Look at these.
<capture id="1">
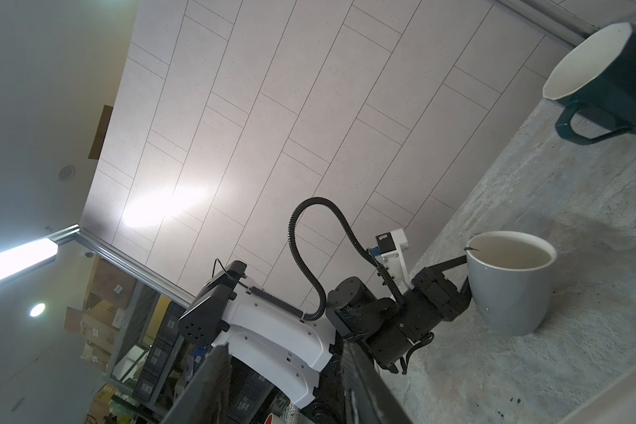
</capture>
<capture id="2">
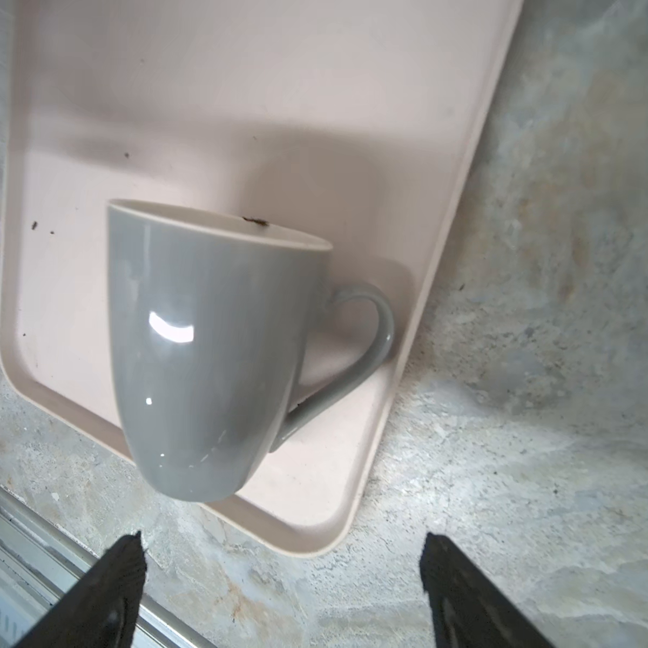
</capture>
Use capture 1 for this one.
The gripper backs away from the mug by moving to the left.
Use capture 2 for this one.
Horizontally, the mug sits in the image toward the left.
